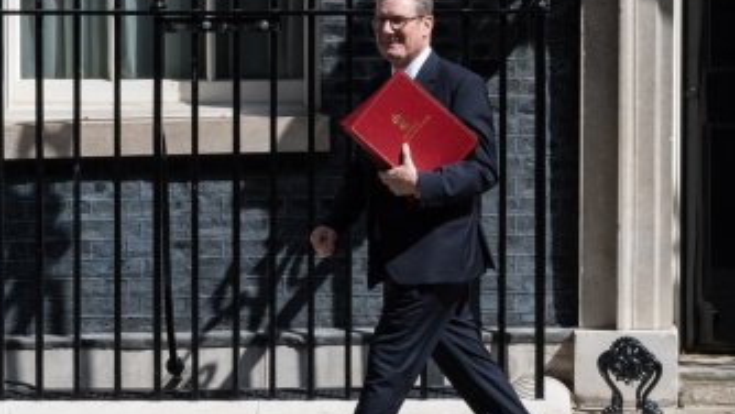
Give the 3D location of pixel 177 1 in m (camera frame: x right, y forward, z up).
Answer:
(-0.73, 10.53, 0.79)

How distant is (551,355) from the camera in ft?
33.4

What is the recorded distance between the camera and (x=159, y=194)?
9668mm

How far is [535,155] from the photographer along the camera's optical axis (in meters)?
9.69

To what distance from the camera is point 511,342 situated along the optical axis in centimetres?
1012

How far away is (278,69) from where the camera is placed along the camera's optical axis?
1045 cm

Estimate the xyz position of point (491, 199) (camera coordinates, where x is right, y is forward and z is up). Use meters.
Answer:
(0.46, 10.18, 0.03)

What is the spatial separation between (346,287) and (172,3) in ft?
4.41

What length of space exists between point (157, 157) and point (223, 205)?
74cm

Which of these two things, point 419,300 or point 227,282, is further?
point 227,282

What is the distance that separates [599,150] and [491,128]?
1.60 metres

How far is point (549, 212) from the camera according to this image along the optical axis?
10.2 m

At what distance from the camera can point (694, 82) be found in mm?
10420

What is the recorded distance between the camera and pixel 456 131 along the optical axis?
8346 mm

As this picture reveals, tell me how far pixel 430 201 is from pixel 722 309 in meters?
2.55

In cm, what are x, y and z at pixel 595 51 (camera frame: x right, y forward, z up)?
(84, 1005, 57)

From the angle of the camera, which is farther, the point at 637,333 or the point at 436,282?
the point at 637,333

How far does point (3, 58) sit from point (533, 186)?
6.60ft

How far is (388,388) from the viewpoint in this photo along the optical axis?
8401mm

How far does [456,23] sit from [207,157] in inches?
40.9
